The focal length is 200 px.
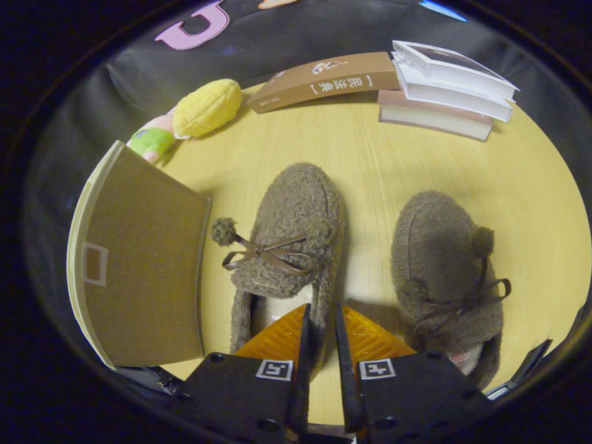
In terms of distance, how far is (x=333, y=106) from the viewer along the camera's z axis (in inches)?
11.68

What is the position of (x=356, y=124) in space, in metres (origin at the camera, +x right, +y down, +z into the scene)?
(0.083, -0.169, 0.260)

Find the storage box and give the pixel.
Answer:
(140, 271)

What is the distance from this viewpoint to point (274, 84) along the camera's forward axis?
1.064ft

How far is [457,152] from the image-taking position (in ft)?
0.618

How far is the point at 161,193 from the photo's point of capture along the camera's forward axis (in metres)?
0.204

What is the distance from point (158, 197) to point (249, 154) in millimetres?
162

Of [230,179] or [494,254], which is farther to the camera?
[230,179]

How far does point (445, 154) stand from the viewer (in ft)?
0.634

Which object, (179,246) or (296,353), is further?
(179,246)

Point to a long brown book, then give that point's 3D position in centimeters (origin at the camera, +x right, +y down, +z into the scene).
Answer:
[325, 80], at (3.4, -25.5, 23.9)

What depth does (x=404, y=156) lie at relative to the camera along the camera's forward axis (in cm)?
21.1

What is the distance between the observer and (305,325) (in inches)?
4.36

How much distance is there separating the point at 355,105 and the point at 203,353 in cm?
51.0

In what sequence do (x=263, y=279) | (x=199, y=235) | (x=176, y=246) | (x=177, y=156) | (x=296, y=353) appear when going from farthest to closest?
1. (x=177, y=156)
2. (x=199, y=235)
3. (x=176, y=246)
4. (x=263, y=279)
5. (x=296, y=353)

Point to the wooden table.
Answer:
(372, 160)

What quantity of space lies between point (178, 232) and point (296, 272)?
184 mm

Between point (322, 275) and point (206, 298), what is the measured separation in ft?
0.608

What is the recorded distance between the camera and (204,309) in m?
0.231

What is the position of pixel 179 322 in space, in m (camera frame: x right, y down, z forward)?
(-0.156, 0.141, 0.196)
